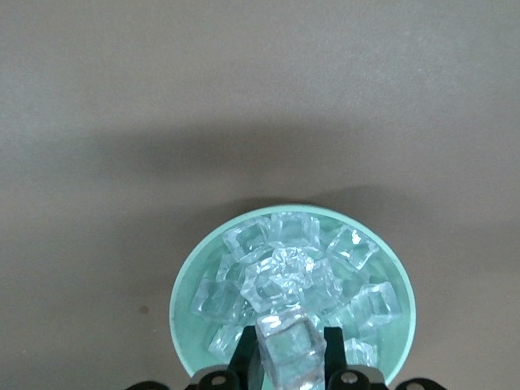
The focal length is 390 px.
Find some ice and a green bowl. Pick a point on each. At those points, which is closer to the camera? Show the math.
Ice: pixel (290, 342), depth ≈ 14.3 cm
Green bowl: pixel (188, 327), depth ≈ 22.0 cm
Depths: 14.3 < 22.0
Closer to the camera: ice
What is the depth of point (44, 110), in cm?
23.2
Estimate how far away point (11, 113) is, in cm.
23.2
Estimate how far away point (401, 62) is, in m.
0.229
